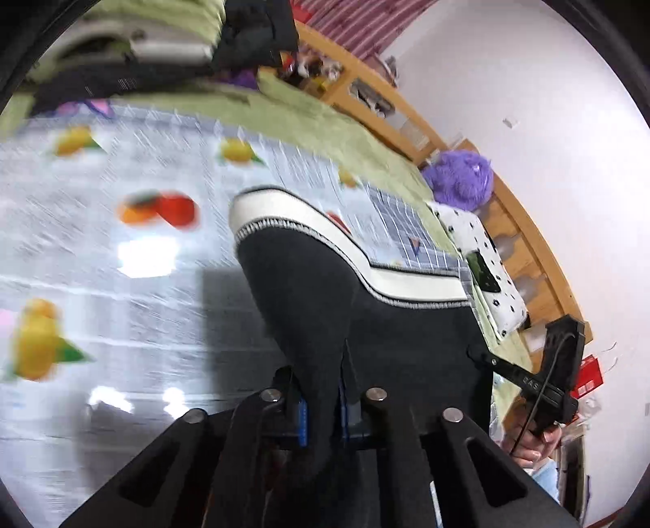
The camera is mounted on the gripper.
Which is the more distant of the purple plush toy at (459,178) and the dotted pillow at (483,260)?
the purple plush toy
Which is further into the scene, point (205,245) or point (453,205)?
point (453,205)
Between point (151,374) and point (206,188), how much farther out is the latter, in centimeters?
approx. 11.6 cm
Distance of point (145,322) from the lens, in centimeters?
approx. 15.2 cm
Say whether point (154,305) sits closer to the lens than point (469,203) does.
yes
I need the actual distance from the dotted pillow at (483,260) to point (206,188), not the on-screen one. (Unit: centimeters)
approx. 97.8 cm
